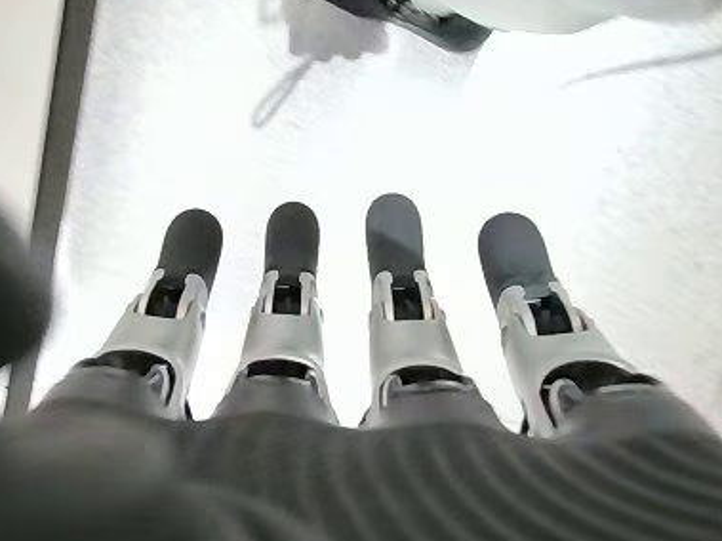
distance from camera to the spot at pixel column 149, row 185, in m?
0.438m
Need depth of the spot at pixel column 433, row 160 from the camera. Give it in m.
0.427m
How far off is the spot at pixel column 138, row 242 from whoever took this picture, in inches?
17.7in
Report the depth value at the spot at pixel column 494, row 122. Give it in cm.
42.0cm
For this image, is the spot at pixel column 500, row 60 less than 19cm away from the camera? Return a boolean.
false
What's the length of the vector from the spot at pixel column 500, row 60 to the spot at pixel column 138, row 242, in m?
0.297m
